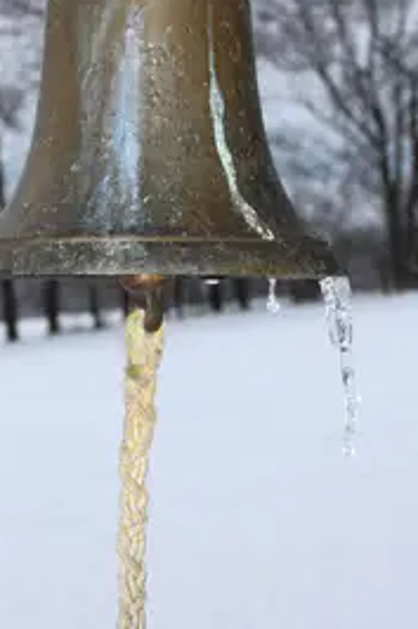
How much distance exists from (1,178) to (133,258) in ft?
67.1

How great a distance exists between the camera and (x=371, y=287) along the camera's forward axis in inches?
1203

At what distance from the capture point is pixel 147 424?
1.59 m

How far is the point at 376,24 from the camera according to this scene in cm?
2476

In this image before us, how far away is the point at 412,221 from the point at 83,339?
6.87 metres

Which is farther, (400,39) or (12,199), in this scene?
(400,39)

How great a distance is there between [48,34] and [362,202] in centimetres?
2519

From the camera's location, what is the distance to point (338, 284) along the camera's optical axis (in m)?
1.56

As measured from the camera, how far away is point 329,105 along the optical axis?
997 inches

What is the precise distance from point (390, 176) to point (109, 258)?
25.1 m

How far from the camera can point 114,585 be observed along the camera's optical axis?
8806 millimetres

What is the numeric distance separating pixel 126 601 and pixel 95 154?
0.52m

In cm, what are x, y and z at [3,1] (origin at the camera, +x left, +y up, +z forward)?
(322, 492, 2181)

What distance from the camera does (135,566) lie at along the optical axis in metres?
1.63

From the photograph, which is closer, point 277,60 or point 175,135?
point 175,135

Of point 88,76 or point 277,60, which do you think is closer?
point 88,76

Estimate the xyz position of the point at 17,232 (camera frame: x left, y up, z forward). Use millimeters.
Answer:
(217, 93, 1585)

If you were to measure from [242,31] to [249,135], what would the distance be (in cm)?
12

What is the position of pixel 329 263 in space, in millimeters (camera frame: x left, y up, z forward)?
(-135, 57, 1590)

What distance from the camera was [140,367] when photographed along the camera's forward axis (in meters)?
1.58

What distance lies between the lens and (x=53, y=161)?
1.63 m
